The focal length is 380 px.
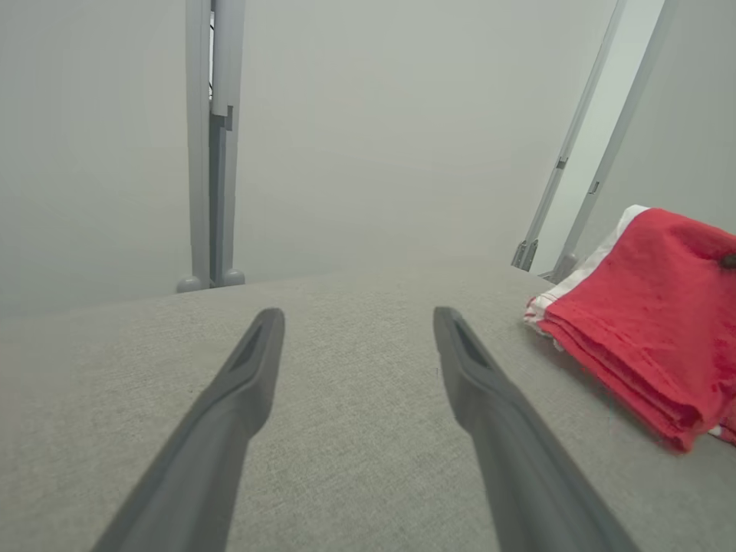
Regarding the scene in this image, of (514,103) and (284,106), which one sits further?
(514,103)

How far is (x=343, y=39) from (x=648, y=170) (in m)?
0.899

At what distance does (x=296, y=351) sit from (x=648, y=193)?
3.754ft

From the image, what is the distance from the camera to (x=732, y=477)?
9.47 inches

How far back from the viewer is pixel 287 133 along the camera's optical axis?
24.74 inches

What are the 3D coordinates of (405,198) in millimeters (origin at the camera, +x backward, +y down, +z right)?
(-849, -173, 85)

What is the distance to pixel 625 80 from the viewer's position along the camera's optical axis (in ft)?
3.439

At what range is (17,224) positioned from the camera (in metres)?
0.445

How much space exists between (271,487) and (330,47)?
644mm

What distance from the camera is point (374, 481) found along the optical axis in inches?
7.13

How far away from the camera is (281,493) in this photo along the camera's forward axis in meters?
0.167

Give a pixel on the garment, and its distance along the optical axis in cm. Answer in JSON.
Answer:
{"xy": [671, 336], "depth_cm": 26.5}

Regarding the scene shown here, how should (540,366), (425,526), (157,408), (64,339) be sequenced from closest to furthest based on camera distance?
(425,526)
(157,408)
(64,339)
(540,366)

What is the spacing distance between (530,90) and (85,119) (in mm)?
948

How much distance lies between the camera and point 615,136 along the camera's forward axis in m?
1.076

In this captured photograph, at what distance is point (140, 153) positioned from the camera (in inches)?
19.84

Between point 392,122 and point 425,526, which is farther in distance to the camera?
point 392,122

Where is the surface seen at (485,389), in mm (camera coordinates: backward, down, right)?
(-75, 23, 24)
